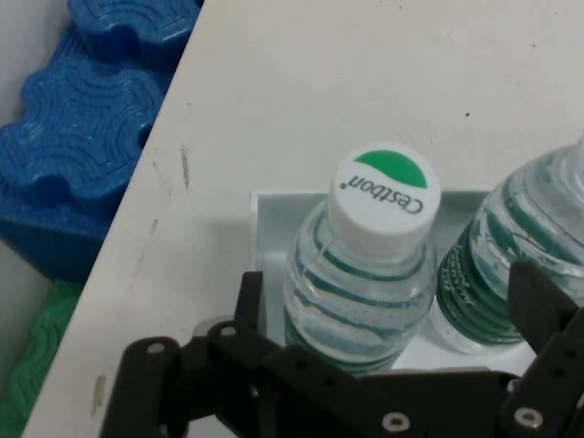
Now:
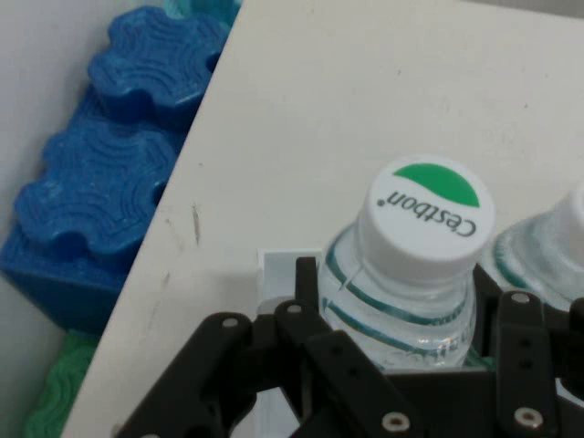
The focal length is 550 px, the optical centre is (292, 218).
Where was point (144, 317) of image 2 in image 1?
[130, 263]
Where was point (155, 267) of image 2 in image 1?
[141, 213]
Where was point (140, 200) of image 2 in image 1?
[125, 142]
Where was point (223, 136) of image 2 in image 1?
[213, 75]
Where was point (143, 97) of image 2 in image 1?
[127, 33]
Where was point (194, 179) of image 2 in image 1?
[182, 120]
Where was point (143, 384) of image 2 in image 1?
[130, 332]
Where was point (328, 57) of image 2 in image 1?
out of view
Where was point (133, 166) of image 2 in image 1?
[117, 107]
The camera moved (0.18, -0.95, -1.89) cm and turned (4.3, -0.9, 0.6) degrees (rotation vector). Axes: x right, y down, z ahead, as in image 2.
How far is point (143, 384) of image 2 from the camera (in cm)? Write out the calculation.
Match in image 1: (130, 332)
Lens distortion: small
Corrected for the turn = (130, 332) rotated by (-4.3, 0.9, -0.6) degrees = (138, 377)
Shift in y = 377 - 384 = -7 px, too small to triangulate
Estimated depth: about 35.4 cm
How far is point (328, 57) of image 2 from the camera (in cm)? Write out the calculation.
Match in image 1: out of view, so can't triangulate
Estimated depth: about 50.6 cm
